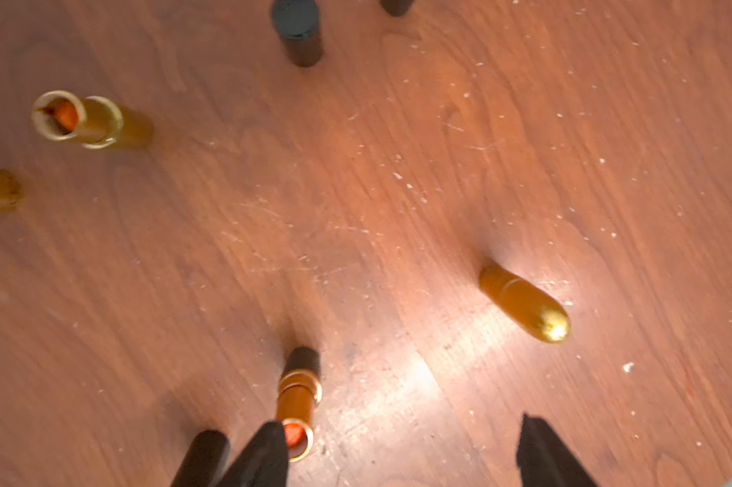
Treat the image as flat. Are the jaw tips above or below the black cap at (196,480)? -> above
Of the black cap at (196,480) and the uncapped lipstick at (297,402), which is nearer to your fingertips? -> the uncapped lipstick
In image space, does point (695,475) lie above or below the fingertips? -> below
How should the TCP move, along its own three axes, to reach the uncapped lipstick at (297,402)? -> left 1.9 inches, down 2.9 inches and forward 2.6 inches
